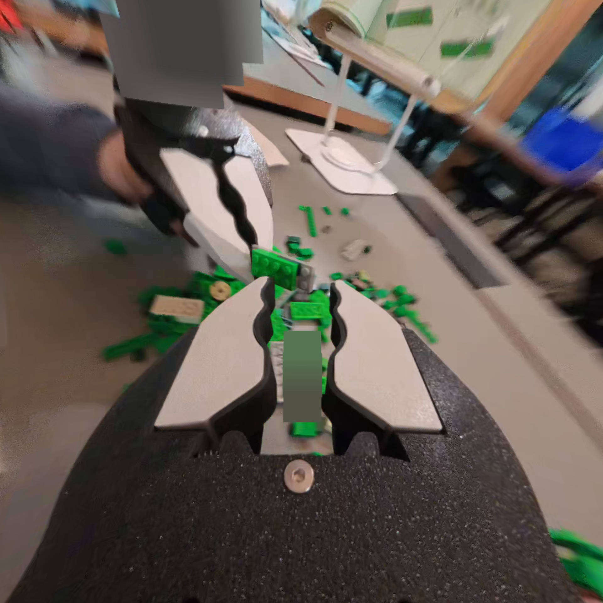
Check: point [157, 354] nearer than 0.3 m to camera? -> yes
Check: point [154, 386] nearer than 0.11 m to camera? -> yes
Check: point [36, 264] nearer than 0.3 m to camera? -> yes
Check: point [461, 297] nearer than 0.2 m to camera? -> no
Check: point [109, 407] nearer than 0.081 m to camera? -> no
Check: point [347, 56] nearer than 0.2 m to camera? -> no
